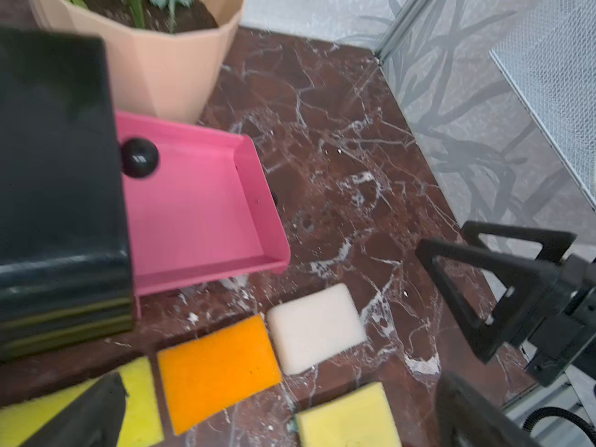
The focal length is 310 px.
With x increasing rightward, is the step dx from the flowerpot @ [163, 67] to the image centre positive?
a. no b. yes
b
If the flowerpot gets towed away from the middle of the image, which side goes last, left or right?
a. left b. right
b
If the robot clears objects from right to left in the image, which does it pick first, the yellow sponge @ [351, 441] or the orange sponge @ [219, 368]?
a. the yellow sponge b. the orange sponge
a
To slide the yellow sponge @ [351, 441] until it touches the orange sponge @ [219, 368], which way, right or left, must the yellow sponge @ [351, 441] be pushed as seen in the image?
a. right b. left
b
